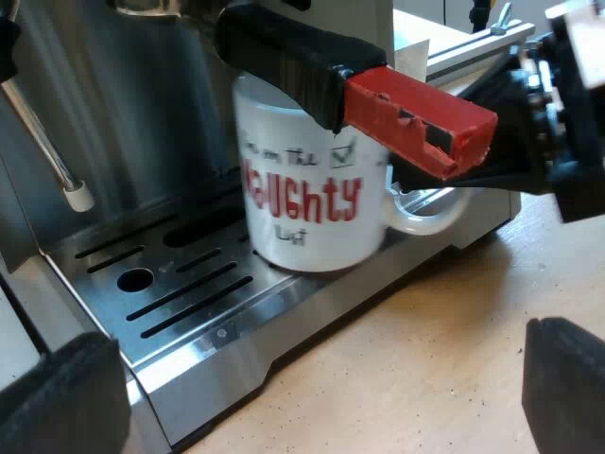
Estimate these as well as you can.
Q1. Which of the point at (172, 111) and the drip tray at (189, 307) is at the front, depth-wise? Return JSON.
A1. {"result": "drip tray at (189, 307)"}

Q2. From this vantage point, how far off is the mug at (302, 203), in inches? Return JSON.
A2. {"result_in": 11.3}

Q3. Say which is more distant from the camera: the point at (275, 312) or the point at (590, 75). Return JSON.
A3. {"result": "point at (275, 312)"}

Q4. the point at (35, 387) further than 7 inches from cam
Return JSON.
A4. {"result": false}

